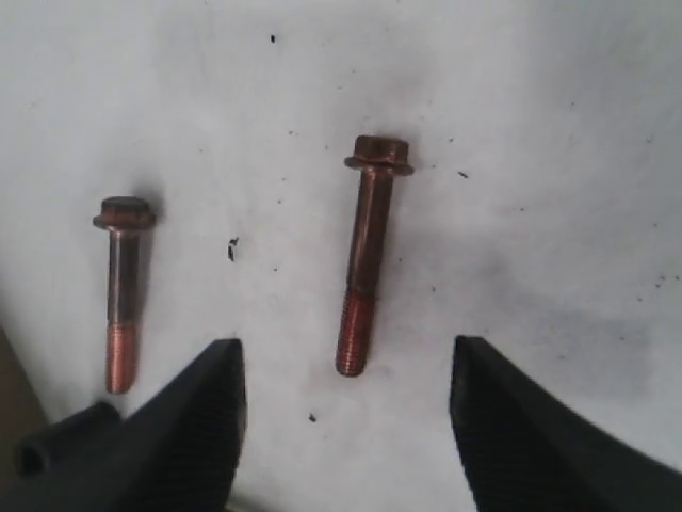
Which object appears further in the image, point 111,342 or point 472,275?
point 111,342

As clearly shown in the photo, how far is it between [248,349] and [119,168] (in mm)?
80

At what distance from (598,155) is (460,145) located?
0.116ft

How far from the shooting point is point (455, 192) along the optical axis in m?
0.152

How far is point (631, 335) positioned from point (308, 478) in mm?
111

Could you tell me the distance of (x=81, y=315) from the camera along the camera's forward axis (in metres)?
0.205

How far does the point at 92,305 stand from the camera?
0.203 meters

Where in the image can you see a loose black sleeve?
(53, 453)

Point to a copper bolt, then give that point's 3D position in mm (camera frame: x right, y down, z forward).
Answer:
(366, 257), at (7, 7, 156)

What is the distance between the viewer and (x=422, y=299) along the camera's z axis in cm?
15.9

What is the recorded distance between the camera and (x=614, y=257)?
14.0 cm

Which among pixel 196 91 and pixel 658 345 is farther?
pixel 196 91

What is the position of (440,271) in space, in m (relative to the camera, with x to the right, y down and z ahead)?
(0.029, 0.011, 0.156)

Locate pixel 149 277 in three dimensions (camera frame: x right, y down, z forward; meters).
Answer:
(-0.070, 0.016, 0.193)

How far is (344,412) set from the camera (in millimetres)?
172

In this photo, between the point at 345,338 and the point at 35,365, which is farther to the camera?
the point at 35,365

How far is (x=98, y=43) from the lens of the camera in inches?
7.40

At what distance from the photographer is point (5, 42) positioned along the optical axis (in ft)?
0.663

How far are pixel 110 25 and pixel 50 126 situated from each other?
4.5cm
